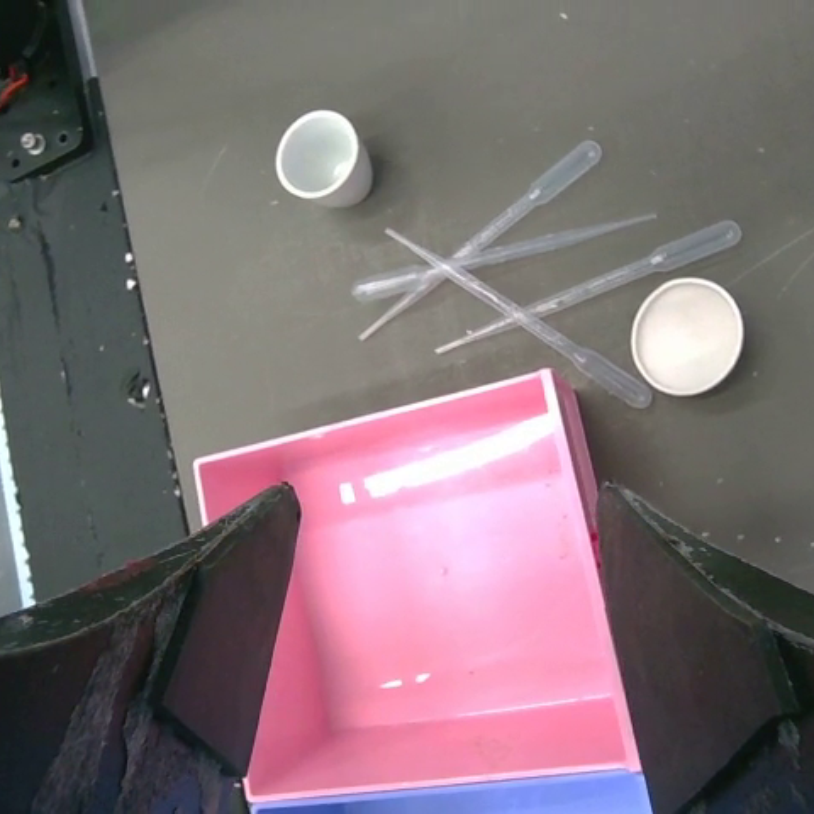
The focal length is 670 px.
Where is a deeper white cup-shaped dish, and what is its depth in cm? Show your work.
Pixel: (321, 160)
Edges: (297, 118), (345, 206)
Size in the image = √((345 − 297)² + (206 − 118)²) = 100 px
True size ≈ 4.9 cm
Distance from the camera = focal length × true size / size in the image = 670 × 4.9 / 100 = 32.8 cm
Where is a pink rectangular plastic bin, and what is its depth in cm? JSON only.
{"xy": [446, 648], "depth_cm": 33.0}
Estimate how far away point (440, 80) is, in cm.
35.6
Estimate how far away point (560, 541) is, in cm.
31.8
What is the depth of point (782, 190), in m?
0.30
